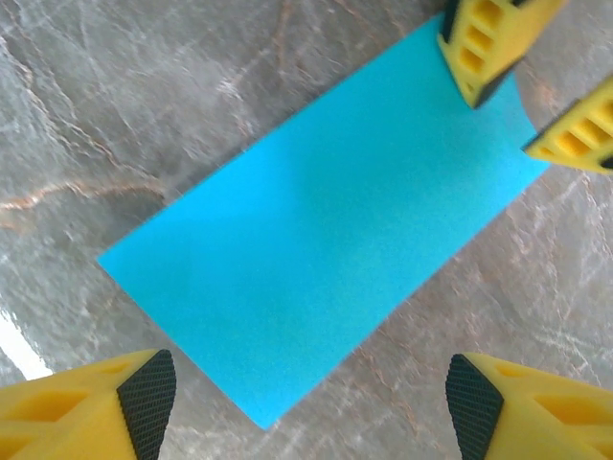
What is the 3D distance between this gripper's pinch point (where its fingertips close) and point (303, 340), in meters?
0.050

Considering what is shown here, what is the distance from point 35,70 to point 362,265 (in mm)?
124

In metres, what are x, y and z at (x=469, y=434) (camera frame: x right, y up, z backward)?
(0.035, -0.046, -0.082)

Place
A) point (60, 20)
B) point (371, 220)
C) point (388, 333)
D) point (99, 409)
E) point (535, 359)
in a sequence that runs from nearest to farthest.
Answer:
1. point (99, 409)
2. point (60, 20)
3. point (371, 220)
4. point (388, 333)
5. point (535, 359)

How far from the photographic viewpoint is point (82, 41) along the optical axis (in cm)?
10.7

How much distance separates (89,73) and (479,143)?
0.156 metres

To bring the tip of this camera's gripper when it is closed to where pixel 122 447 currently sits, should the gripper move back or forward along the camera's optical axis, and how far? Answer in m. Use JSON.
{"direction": "back", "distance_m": 0.023}

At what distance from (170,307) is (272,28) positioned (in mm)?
101

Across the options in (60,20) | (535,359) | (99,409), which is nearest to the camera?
(99,409)

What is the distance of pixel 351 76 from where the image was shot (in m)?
0.144

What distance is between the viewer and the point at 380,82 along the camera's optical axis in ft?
0.485

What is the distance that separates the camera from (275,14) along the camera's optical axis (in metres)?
0.129

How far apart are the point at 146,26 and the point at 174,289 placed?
0.082m

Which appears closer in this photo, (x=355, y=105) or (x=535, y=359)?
(x=355, y=105)

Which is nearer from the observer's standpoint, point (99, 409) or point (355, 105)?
point (99, 409)

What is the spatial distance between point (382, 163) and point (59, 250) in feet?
0.385

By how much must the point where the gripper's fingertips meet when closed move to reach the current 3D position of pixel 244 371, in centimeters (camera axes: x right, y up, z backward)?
(-2.4, -1.7, -4.1)

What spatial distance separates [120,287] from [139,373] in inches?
2.23

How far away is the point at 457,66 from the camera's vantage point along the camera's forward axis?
151 mm

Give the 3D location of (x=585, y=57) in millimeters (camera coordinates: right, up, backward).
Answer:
(150, 92, -202)

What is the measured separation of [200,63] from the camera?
0.399 ft

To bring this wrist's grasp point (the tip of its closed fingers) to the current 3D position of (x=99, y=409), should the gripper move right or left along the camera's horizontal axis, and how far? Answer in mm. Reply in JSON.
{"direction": "left", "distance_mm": 36}

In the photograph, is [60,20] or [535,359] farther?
[535,359]

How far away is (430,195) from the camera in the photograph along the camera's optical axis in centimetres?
16.3

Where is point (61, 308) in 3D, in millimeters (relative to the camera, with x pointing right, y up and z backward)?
(-79, -26, -118)

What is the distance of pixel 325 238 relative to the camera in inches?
5.65

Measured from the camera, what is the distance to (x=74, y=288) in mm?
119
